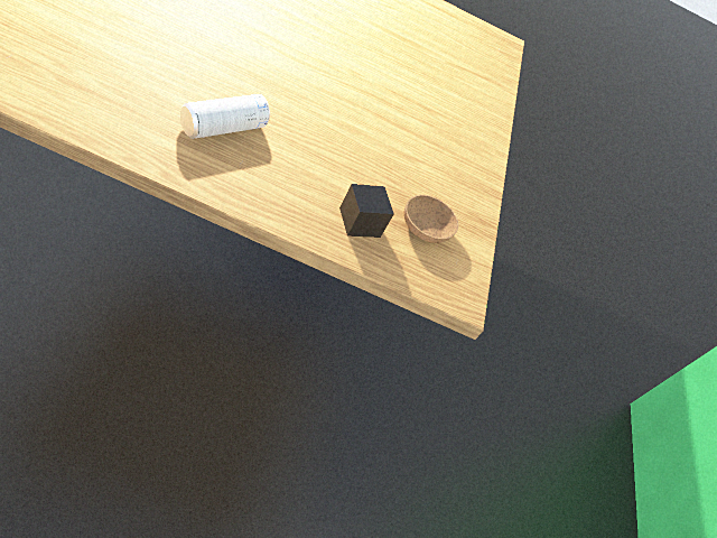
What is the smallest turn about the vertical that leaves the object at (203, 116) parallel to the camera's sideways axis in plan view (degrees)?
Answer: 35°
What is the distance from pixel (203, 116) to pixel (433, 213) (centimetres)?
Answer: 39.8 cm
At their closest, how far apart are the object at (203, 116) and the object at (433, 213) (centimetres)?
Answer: 25.8 cm
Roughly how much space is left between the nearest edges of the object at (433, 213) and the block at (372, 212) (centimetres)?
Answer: 4.1 cm
